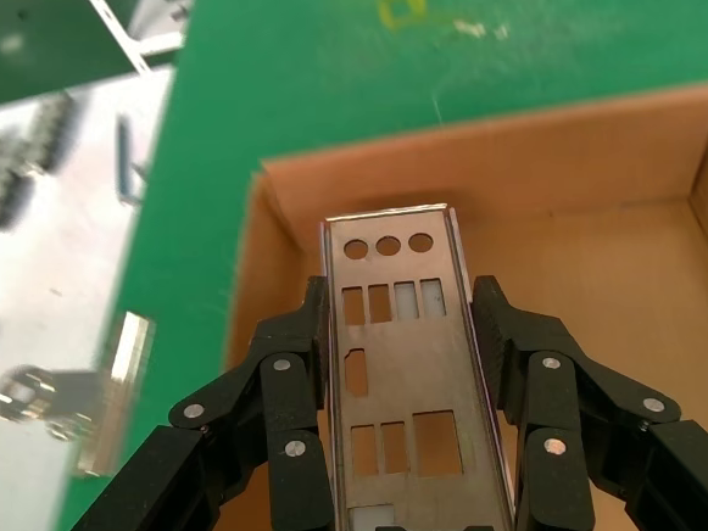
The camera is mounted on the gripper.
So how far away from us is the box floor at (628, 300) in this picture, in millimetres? 201 mm
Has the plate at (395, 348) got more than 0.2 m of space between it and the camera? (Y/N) N
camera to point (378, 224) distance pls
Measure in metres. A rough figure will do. 0.18 m
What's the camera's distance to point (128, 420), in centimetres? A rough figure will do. 23 cm
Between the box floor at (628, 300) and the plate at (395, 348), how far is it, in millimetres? 105 mm
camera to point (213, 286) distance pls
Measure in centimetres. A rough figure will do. 26 cm
